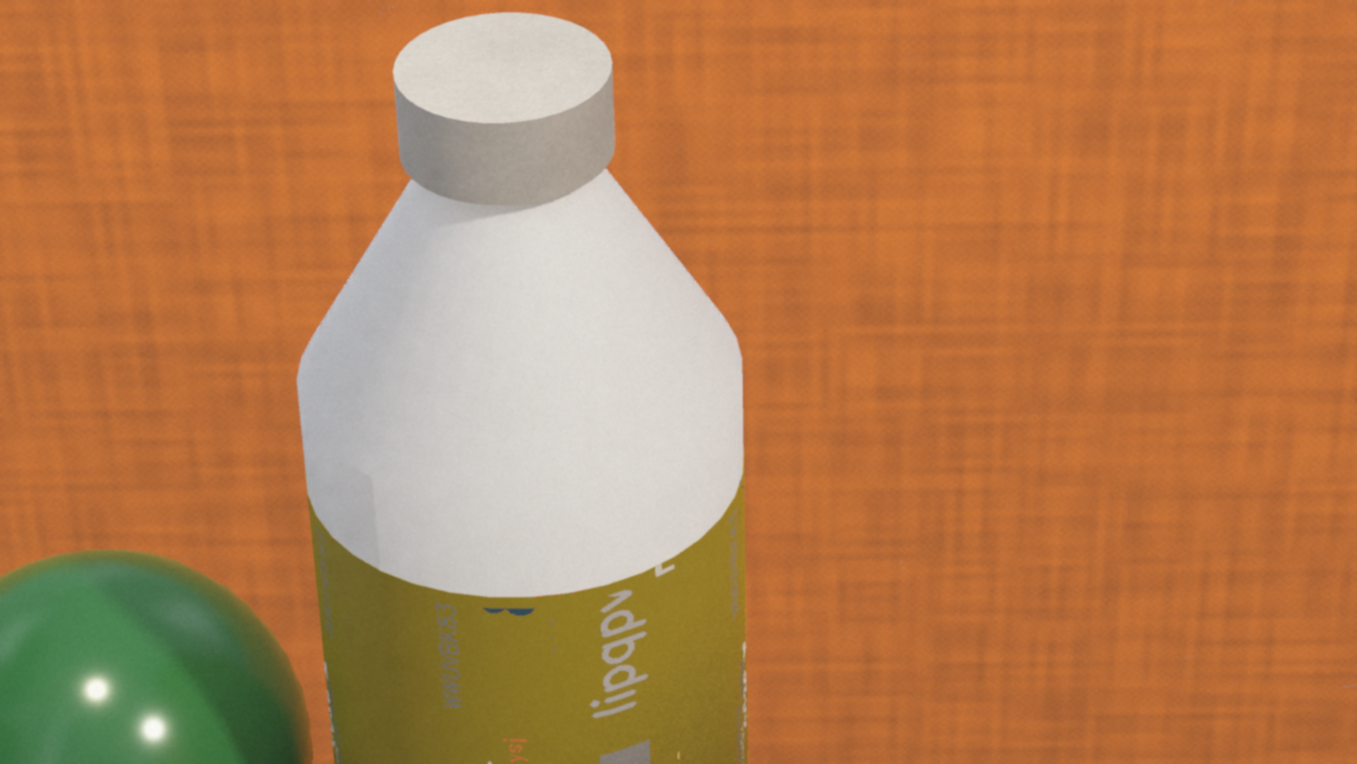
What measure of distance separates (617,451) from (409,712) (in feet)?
0.18

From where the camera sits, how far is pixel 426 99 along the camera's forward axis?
491 mm

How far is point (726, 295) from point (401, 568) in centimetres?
39.3

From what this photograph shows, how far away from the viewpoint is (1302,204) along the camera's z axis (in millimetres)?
882

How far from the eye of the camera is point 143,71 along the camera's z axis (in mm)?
864

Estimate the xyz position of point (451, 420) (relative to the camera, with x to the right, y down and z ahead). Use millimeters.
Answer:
(-31, 5, 501)

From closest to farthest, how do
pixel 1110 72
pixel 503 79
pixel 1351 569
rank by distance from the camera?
pixel 503 79 → pixel 1110 72 → pixel 1351 569

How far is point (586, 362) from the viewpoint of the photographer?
50.1cm

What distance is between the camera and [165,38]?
0.86 m

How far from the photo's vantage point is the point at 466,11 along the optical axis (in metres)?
0.85

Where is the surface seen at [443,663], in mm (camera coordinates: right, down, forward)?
(-34, 40, 520)

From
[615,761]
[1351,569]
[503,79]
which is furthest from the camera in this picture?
[1351,569]

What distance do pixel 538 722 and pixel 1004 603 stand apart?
0.44m

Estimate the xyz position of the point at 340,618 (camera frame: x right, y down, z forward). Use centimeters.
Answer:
(-4.9, 3.4, 53.1)

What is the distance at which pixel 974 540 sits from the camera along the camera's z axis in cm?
94.3

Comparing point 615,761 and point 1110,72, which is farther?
point 1110,72

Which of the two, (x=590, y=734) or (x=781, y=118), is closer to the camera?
(x=590, y=734)

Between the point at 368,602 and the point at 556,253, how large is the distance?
6.1 cm

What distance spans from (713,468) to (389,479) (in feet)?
0.15

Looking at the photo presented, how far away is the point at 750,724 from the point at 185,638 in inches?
16.95

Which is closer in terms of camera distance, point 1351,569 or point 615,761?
point 615,761

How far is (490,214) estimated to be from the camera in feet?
1.63

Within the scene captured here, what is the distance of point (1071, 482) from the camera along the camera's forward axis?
93.2 cm
